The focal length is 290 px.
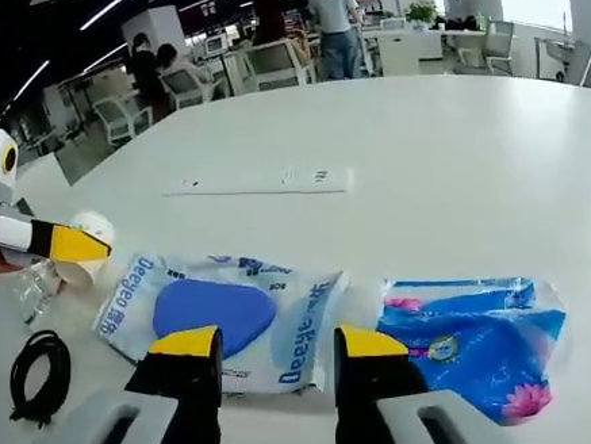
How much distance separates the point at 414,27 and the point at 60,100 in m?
5.703

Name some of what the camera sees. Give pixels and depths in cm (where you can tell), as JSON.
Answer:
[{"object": "blue pack", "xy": [474, 340], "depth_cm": 13.4}, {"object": "black cable", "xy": [41, 375]}]

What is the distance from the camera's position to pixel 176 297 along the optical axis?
0.748ft

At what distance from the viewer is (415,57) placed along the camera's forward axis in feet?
7.584

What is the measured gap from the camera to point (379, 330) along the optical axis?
0.147m

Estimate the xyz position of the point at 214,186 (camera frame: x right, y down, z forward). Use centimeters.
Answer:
(-11.8, -5.2, 40.4)

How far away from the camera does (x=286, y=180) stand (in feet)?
1.218

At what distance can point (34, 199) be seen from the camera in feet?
4.269

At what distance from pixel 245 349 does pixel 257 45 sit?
241.2 cm

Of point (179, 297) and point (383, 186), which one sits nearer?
point (179, 297)

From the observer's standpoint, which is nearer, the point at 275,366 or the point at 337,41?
the point at 275,366

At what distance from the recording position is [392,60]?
237.1 centimetres

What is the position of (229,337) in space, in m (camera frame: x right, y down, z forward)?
(-0.046, 0.083, 0.189)

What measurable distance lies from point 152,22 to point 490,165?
6220 mm

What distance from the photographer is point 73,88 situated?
3668 millimetres

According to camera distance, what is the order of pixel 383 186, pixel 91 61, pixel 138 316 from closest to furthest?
1. pixel 138 316
2. pixel 383 186
3. pixel 91 61

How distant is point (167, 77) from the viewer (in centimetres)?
235.8

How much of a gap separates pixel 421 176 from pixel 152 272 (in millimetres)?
314
